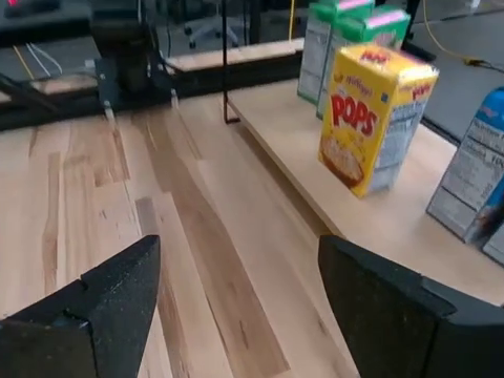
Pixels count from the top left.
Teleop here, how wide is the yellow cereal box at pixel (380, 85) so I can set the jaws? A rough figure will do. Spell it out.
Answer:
eight centimetres
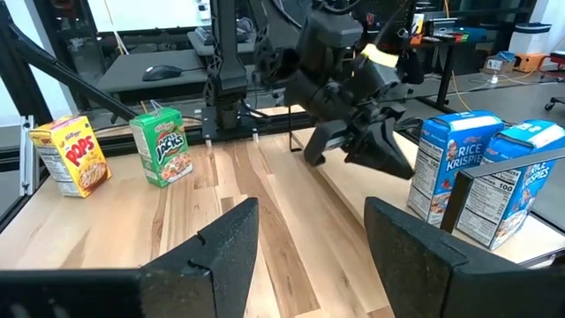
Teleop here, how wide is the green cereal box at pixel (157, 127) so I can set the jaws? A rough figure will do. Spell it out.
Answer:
eight centimetres
